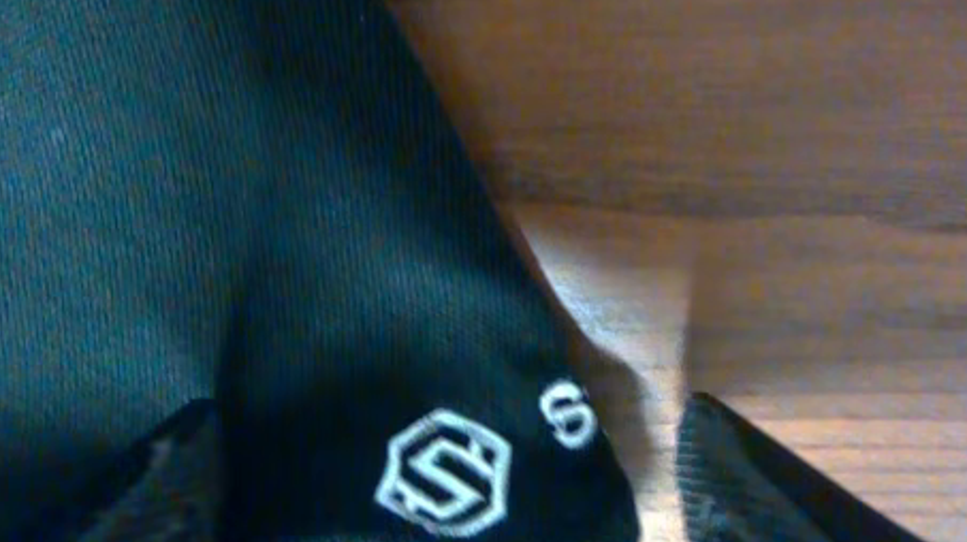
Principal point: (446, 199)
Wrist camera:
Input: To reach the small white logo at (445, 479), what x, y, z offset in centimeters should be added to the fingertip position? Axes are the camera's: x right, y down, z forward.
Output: (0.0, 0.4, 0.1)
